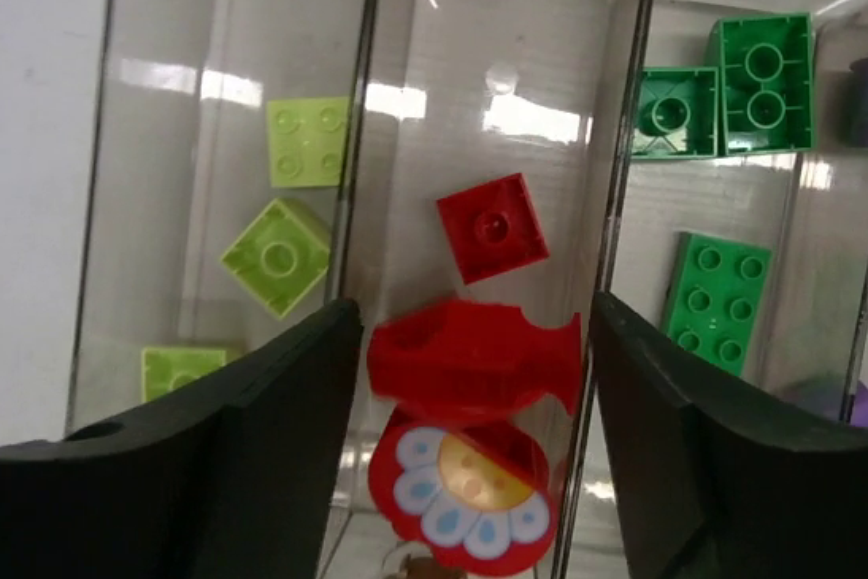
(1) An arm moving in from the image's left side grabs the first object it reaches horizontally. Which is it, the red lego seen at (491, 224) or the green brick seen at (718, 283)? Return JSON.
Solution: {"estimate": "the red lego"}
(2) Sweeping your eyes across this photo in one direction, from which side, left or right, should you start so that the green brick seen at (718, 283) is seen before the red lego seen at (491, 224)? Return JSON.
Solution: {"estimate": "right"}
